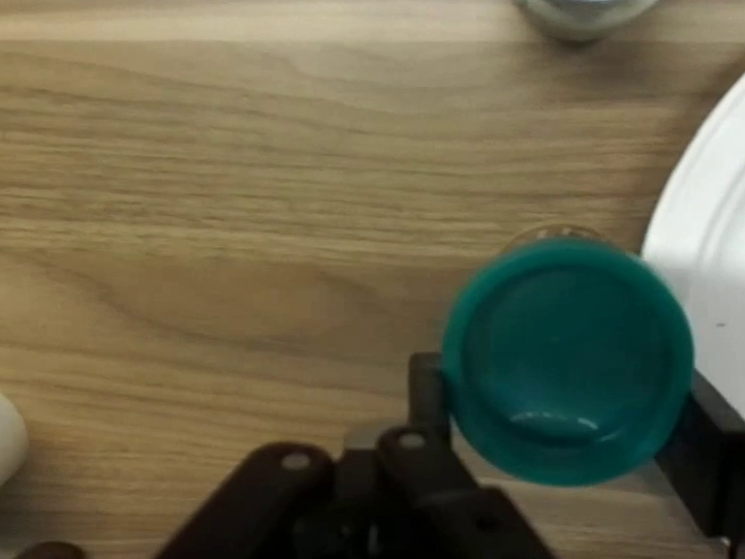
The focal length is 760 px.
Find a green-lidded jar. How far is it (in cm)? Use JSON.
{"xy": [568, 348], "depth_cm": 15.7}
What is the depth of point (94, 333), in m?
0.29
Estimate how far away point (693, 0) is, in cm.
22.5
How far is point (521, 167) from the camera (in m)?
0.25
